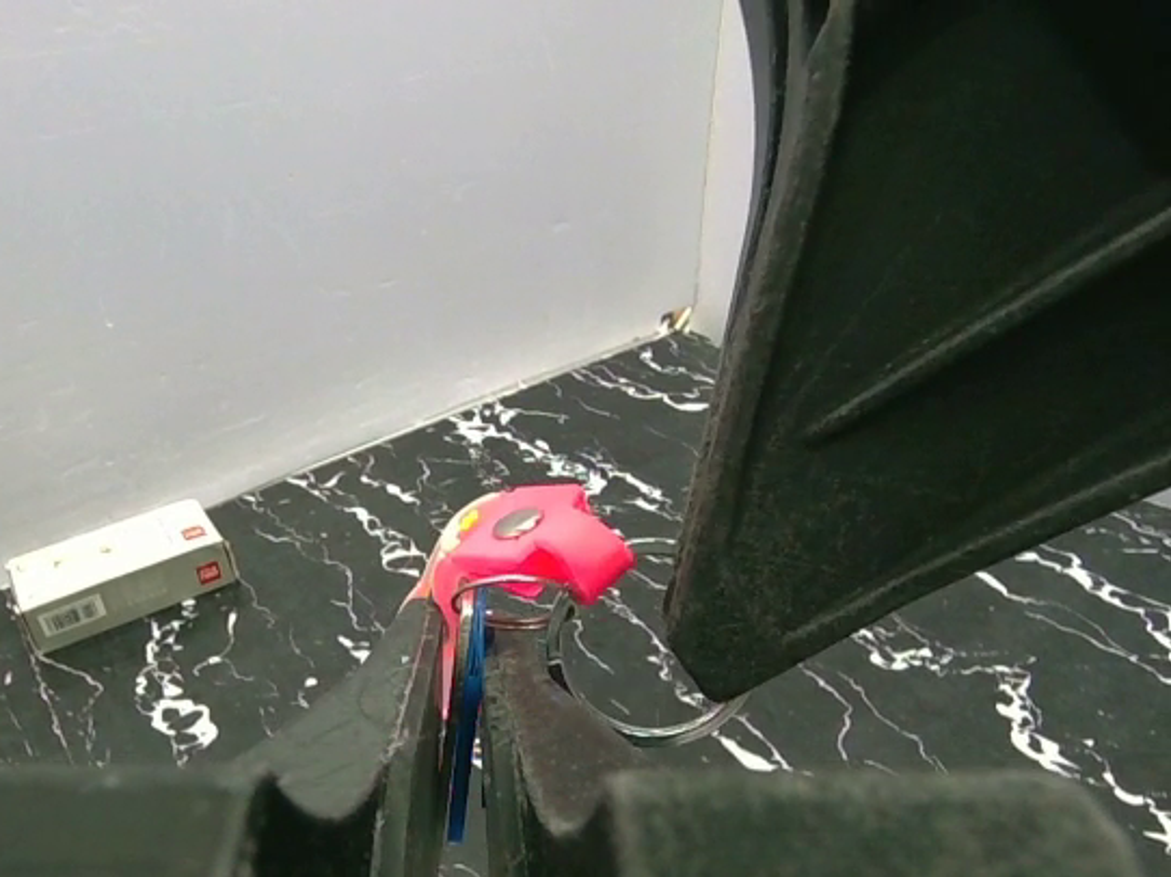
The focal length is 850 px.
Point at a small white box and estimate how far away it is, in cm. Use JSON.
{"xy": [85, 584], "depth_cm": 45.4}
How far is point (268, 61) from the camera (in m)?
0.516
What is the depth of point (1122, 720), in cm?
37.4
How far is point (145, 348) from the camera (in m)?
0.542
